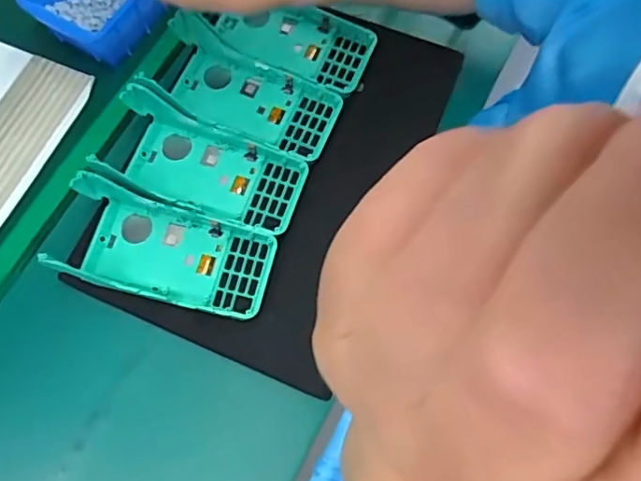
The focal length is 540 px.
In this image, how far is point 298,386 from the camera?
1.442 ft

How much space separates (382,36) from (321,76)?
6.9cm

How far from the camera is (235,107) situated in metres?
0.497

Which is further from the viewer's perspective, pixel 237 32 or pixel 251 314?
pixel 237 32

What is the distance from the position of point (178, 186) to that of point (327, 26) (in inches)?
8.37

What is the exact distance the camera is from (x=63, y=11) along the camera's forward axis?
0.499m

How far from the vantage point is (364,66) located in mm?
504

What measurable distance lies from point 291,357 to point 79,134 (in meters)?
0.278

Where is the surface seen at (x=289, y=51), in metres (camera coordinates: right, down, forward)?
(-0.031, -0.184, 0.519)

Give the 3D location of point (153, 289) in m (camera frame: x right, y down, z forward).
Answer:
(-0.137, 0.040, 0.446)

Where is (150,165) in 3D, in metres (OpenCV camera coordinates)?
(-0.152, -0.067, 0.482)

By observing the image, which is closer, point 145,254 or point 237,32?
point 145,254

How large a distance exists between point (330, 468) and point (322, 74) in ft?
1.151

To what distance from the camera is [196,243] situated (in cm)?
46.1

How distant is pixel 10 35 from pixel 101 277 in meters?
0.277

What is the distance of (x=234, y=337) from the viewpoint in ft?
1.453

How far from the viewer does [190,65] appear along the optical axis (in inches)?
20.07

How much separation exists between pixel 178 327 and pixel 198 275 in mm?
45

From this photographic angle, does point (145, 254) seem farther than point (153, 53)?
No

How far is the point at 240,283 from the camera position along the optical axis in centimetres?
45.5

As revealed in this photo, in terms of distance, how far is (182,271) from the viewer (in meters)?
0.453
